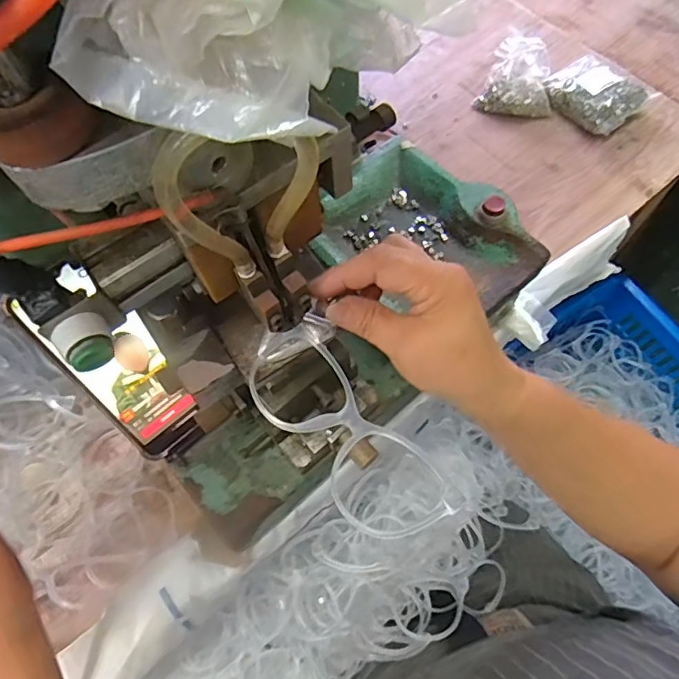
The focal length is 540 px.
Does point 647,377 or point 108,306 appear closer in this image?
point 108,306

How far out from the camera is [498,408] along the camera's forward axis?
0.953 ft

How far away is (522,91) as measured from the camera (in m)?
0.585

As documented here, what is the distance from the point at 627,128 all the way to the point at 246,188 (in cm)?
54.4

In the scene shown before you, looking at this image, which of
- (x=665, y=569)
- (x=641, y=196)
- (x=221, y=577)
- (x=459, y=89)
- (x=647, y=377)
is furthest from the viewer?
(x=647, y=377)

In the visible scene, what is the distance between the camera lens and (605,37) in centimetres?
65.6

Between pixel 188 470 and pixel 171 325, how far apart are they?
169mm

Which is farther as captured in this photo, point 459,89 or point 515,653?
point 459,89

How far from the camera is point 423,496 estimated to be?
22.23 inches

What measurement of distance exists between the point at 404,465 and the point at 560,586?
0.630ft

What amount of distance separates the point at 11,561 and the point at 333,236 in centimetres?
33.2

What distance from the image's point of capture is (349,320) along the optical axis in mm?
302

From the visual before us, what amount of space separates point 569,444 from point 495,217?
0.224m

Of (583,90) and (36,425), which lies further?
(583,90)

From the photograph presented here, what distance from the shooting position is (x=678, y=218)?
4.244ft

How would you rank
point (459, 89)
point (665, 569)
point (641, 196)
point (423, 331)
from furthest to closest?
point (459, 89)
point (641, 196)
point (665, 569)
point (423, 331)

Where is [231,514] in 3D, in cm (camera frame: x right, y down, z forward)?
(-8.1, 13.2, 41.2)

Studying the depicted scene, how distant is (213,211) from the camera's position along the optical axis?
223 millimetres

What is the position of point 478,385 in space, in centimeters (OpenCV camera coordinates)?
(7.3, 2.4, 28.5)

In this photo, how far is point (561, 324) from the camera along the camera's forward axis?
1.036 meters

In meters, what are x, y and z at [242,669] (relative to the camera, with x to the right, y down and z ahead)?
(-0.094, 0.321, 0.537)

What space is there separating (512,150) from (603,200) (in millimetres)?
110

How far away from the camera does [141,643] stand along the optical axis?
424 millimetres
